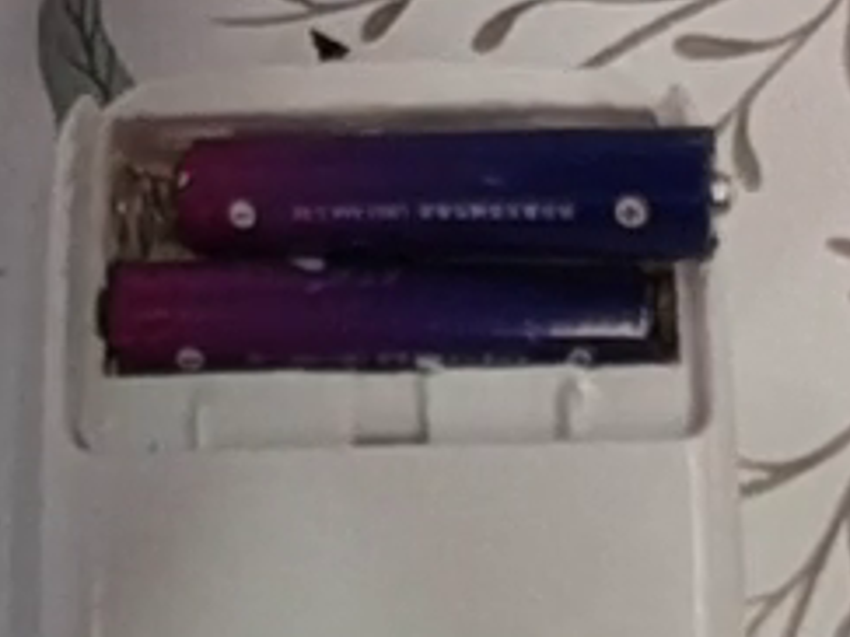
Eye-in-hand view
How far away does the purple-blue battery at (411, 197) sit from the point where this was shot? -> around 3.5 inches
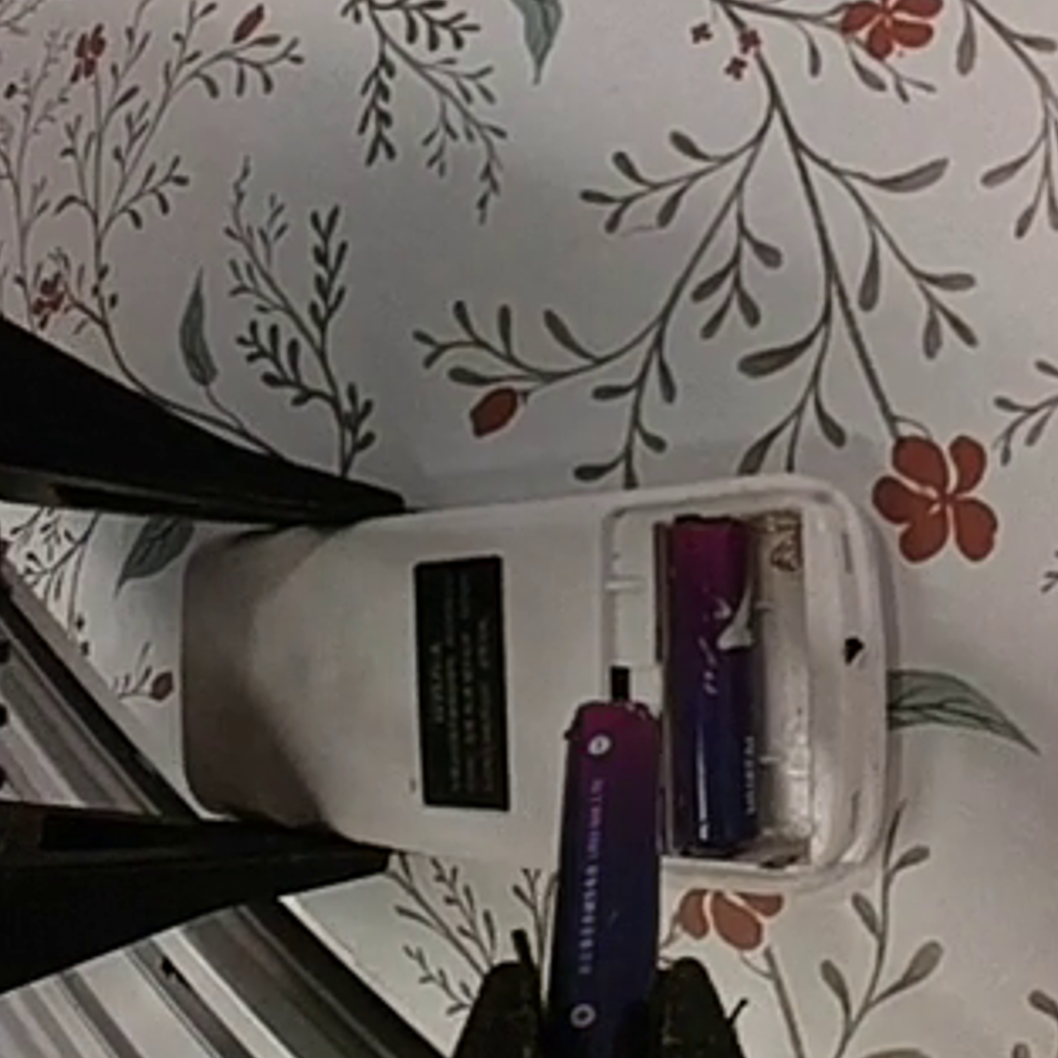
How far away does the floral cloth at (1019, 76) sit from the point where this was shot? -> around 6.0 inches
